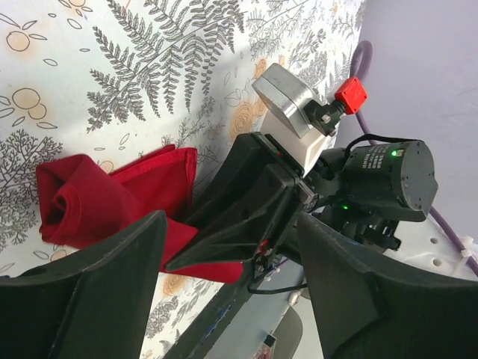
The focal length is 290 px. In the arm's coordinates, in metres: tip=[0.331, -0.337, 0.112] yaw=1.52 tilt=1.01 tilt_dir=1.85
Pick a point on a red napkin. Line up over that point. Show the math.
Red napkin: at (87, 205)
Spot straight below the gripper: (117, 166)
Offset right in the image ~ -0.041 m
Offset up in the image ~ 0.009 m, ignoring height (the point only appears below the landing spot because of the viewpoint)
Image right, in the arm's axes = (cos(yaw), sin(yaw)) = (cos(1.52), sin(1.52)) = (0.051, 0.999)
Image up, in the arm's axes = (-sin(yaw), cos(yaw)) = (-0.999, 0.051)
Move = offset right * image right + offset up * image up = -0.041 * (0.051, 0.999) + 0.009 * (-0.999, 0.051) = (-0.011, -0.041) m
Goal = tip + move = (0.331, -0.337) + (-0.011, -0.041) = (0.320, -0.378) m
Length of the move = sqrt((-0.011)**2 + (-0.041)**2) = 0.042 m
Lined up to begin with (within 0.02 m)? 0.042 >= 0.02, so no
